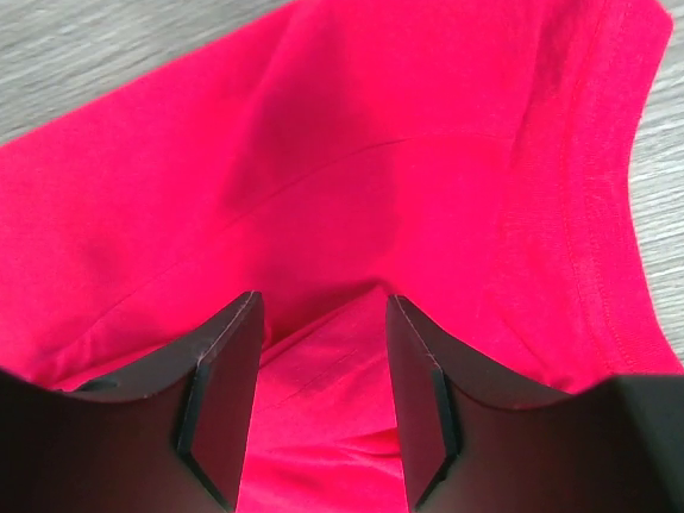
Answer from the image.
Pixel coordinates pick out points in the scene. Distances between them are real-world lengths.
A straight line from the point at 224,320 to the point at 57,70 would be 4.9 in long.
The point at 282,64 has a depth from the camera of 5.7 in.
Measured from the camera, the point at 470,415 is 2.5 in away.
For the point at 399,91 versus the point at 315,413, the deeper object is the point at 315,413.
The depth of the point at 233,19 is 6.1 in.
